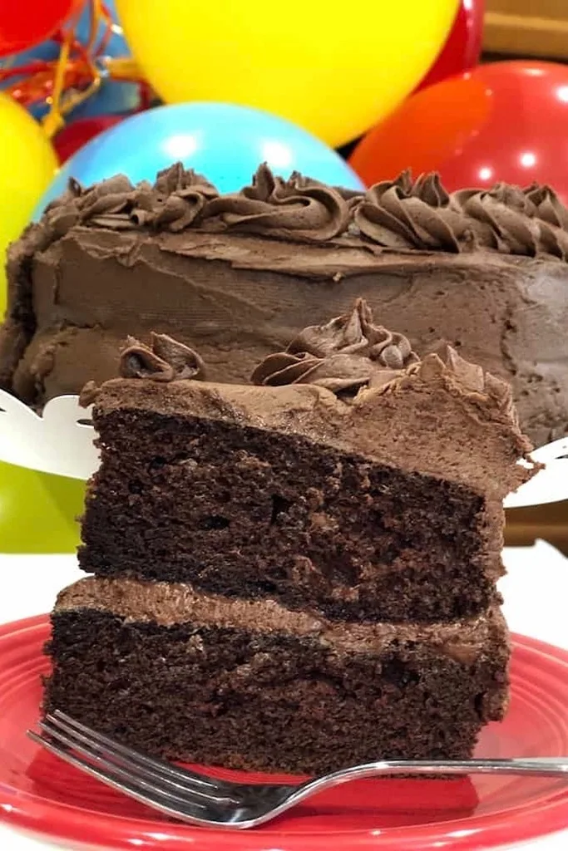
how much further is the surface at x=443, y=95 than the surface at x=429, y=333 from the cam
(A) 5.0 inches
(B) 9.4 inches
(B)

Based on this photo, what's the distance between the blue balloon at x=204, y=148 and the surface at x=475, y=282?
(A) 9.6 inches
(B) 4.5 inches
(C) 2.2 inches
(A)

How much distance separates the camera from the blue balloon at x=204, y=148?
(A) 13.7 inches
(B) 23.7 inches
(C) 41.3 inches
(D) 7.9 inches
(C)

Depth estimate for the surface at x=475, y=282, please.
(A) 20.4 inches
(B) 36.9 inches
(B)

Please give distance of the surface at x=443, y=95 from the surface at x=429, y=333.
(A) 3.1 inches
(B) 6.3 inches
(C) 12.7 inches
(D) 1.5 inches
(C)

